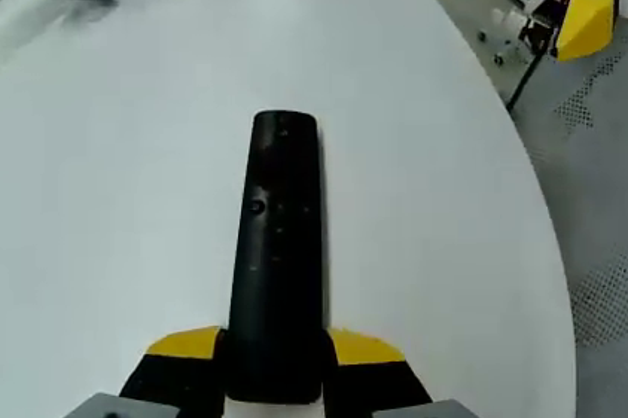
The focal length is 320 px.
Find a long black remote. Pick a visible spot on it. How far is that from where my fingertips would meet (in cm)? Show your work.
Where the fingertips would meet: at (271, 293), depth ≈ 12.4 cm
Long black remote: at (273, 344), depth ≈ 10.2 cm
Ahead = object depth − fingertip depth = 10.2 − 12.4 = -2.2 cm
Right of the fingertips ≈ 0.1 cm
Down from the fingertips ≈ 1.2 cm
Distance = √(ahead² + right² + down²) = √((-2.2)² + 0.1² + 1.2²) = 2.5 cm
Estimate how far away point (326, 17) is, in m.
0.29
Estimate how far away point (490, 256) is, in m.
0.14
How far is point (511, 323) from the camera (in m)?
0.12
